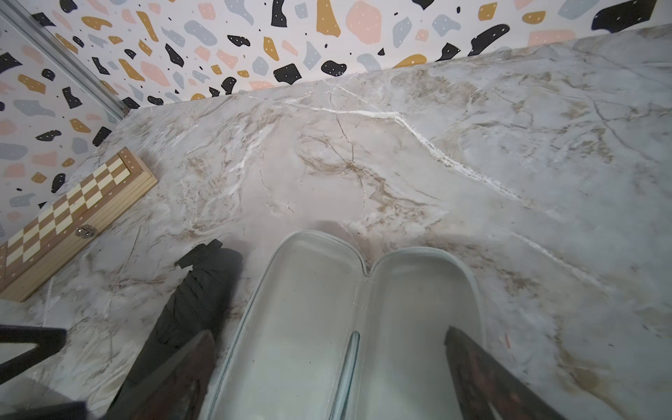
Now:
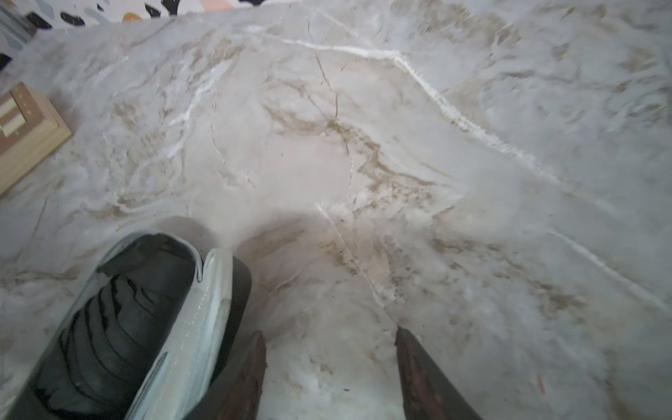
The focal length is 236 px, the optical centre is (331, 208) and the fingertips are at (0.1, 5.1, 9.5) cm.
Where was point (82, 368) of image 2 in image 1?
[188, 321]
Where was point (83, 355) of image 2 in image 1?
[185, 316]
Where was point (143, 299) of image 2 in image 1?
[218, 277]
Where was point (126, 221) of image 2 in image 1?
[199, 240]
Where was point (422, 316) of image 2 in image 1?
[416, 297]
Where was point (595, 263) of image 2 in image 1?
[546, 254]
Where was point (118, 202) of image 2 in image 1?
[192, 228]
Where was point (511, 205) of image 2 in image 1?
[483, 217]
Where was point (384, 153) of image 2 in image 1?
[388, 184]
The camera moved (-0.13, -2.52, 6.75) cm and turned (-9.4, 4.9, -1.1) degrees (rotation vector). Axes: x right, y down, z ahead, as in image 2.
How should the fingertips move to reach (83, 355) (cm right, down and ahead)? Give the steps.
Match in image 1: (185, 316)
Lens distortion: small
Without the rotation = (185, 316) rotated by (9.4, -4.9, 1.1) degrees = (164, 274)
Shift in x = 164 − 83 = 81 px
Pixels from centre = 164 − 331 = -167 px
Depth = (focal length × move right − pixels from centre × move ahead) / shift = (236 × (-0.13) − (-167) × 6.75) / 81 = (-30.68 − (-1127.25)) / 81 = 1096.57 / 81 = 13.5 cm
Right of the camera ≈ -14.2 cm
Down from the camera ≈ 7.8 cm
Offset = (right, down, depth) − fingertips = (-14.2, 7.8, 13.5) − (0.1, 5.1, 9.5) = (-14.3, 2.7, 4.0) cm
Between the fingers? no
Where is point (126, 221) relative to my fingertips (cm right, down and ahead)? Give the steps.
Match in image 1: (199, 240)
Lens distortion: small
Without the rotation = (199, 240) rotated by (9.4, -4.9, 1.1) degrees = (172, 199)
Shift in x = 172 − 126 = 46 px
Pixels from centre = 172 − 331 = -159 px
Depth = (focal length × move right − pixels from centre × move ahead) / shift = (236 × (-0.13) − (-159) × 6.75) / 46 = (-30.68 − (-1073.25)) / 46 = 1042.57 / 46 = 22.7 cm
Right of the camera ≈ -19.8 cm
Down from the camera ≈ 1.1 cm
Offset = (right, down, depth) − fingertips = (-19.8, 1.1, 22.7) − (0.1, 5.1, 9.5) = (-19.9, -4.0, 13.2) cm
Between the fingers? no
